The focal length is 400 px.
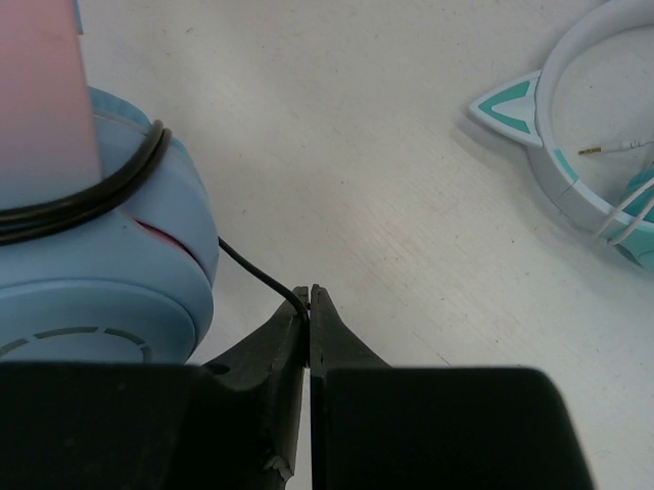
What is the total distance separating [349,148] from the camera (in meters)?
0.284

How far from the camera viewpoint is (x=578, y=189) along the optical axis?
0.233 metres

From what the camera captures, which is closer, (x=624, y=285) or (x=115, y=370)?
(x=115, y=370)

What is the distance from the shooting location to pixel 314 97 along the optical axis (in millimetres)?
289

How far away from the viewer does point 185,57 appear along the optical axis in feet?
0.973

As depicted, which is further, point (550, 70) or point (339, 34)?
point (339, 34)

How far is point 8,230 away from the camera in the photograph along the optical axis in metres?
0.084

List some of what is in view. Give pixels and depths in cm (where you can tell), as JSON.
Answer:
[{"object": "light-blue ear cup", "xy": [92, 276], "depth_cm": 9.8}, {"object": "thin black cable", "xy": [254, 274]}]

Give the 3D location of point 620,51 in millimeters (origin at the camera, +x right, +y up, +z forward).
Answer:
(206, 140, 278)

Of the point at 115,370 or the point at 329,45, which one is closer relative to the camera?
the point at 115,370

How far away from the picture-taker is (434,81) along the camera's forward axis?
0.285m

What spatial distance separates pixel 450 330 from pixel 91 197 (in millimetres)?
235

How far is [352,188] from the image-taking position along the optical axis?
0.282 meters

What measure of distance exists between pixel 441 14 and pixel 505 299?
0.686 ft

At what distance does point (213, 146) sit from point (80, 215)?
211mm

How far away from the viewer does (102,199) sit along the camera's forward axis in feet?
0.311

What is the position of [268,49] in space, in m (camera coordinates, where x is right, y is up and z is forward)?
(-0.044, 0.149, 0.293)

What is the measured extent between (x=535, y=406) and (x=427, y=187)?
259mm
